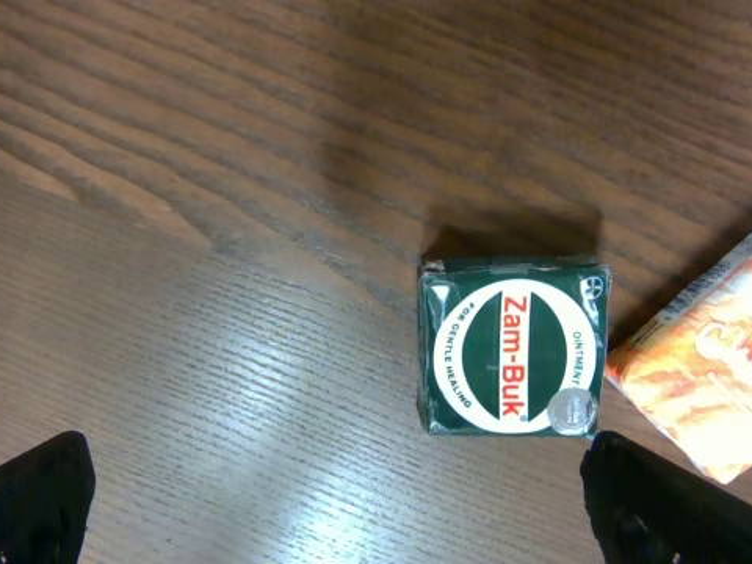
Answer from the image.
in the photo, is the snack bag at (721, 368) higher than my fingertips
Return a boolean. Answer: True
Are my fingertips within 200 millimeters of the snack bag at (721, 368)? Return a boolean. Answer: True
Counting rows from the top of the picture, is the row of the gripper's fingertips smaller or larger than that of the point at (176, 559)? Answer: Smaller
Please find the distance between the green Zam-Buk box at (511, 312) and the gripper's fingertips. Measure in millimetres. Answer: 101
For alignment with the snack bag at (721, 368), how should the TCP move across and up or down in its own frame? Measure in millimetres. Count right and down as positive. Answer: (129, 27)
